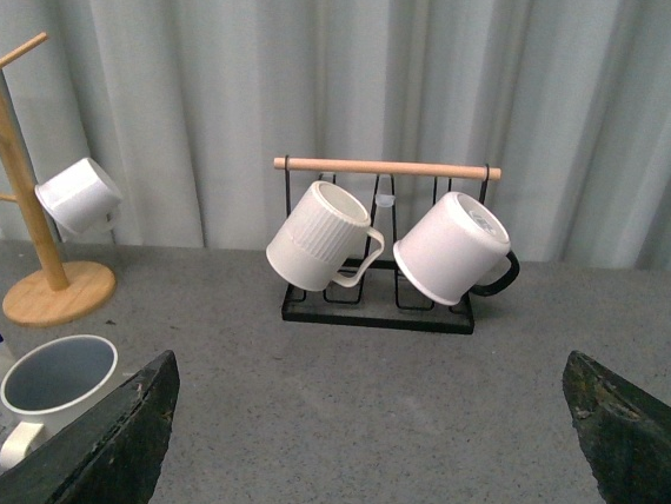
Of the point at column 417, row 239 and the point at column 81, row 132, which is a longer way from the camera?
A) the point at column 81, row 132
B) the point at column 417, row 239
A) the point at column 81, row 132
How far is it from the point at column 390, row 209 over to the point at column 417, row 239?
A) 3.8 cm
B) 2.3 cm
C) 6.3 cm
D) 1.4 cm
C) 6.3 cm
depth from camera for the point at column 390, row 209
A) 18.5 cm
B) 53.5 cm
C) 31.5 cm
B) 53.5 cm
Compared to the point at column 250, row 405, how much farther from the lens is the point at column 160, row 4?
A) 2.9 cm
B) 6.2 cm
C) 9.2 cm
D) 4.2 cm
C) 9.2 cm
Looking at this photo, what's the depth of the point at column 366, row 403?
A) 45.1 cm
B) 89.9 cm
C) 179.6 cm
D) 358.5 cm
A) 45.1 cm
